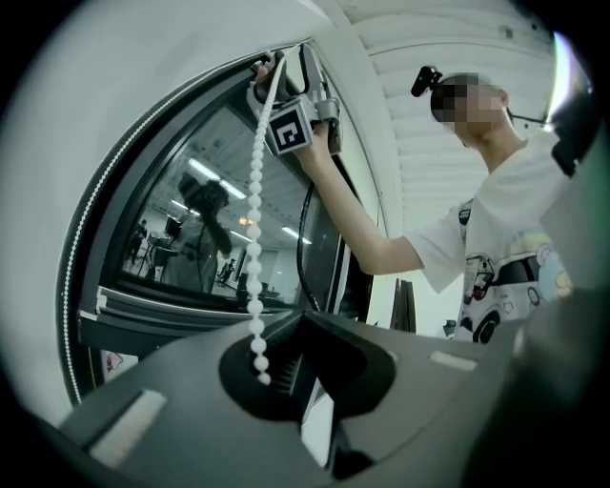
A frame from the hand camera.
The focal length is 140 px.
**Is the distance from the camera to the spot at 426,163 smaller than the distance from the camera to the spot at 420,217?**
Yes

**The spot at 292,125 vs the spot at 350,201: is the first one farther from the camera?**
No

**what is distance of the spot at 414,280 to the camera
A rough figure will do.**
8 ft

